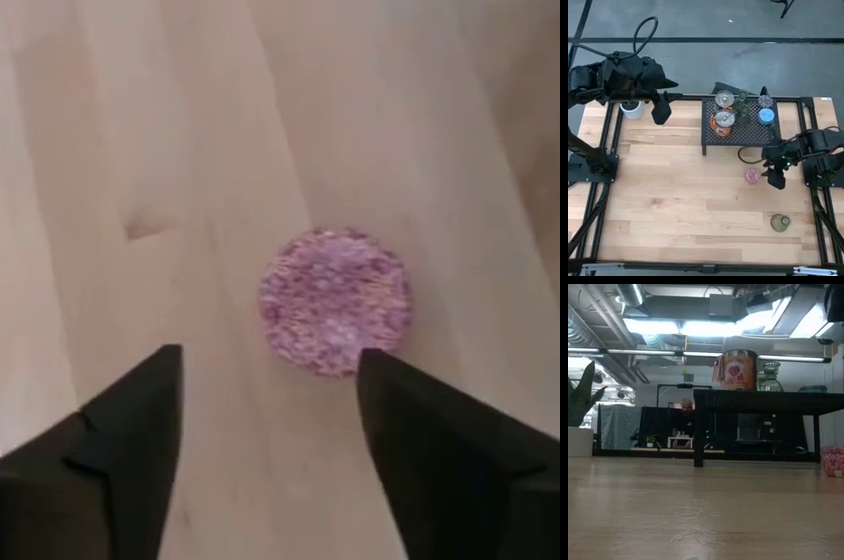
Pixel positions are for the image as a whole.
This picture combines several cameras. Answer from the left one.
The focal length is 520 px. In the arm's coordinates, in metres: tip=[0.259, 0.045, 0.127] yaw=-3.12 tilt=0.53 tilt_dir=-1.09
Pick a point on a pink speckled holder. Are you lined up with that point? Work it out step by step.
Pink speckled holder: at (337, 302)
Where the gripper would land: (318, 355)
Gap right in the image ~ 0.007 m
Gap up in the image ~ 0.022 m
Image right, in the arm's axes = (cos(yaw), sin(yaw)) = (cos(-3.12), sin(-3.12)) = (-1.000, -0.022)
Image up, in the arm's axes = (-sin(yaw), cos(yaw)) = (0.022, -1.000)
Move = gap right * image right + gap up * image up = 0.007 * (-1.000, -0.022) + 0.022 * (0.022, -1.000) = (-0.007, -0.022) m
New position = tip + move = (0.259, 0.045) + (-0.007, -0.022) = (0.252, 0.023) m
Length of the move = sqrt((-0.007)**2 + (-0.022)**2) = 0.023 m
Lined up (within 0.02 m)? 0.023 >= 0.02, so no
